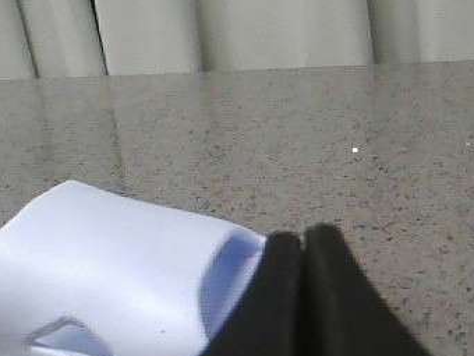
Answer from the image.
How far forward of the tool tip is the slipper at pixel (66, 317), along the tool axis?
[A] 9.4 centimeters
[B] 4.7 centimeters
[A] 9.4 centimeters
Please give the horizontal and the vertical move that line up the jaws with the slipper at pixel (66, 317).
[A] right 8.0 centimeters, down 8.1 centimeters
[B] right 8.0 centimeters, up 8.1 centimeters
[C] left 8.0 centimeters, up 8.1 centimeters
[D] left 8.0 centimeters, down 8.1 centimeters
[D] left 8.0 centimeters, down 8.1 centimeters
